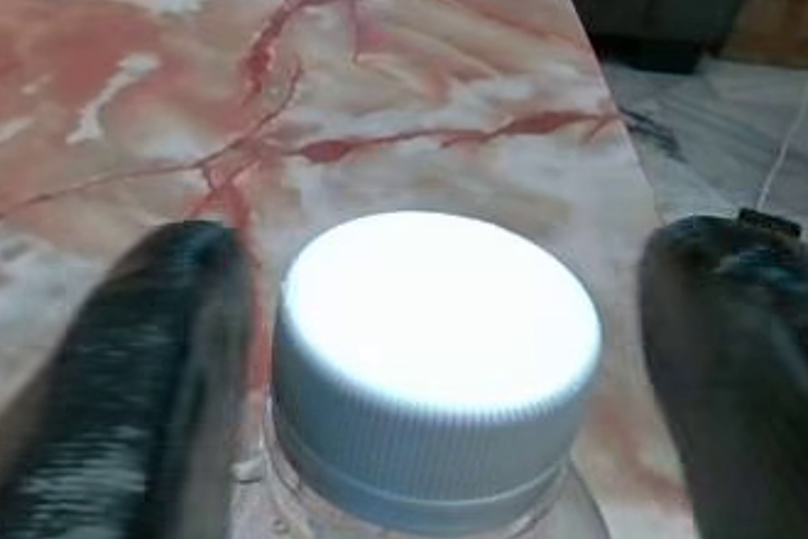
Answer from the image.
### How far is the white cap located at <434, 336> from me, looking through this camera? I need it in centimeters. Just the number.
8.6

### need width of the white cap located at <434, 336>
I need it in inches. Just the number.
1.1

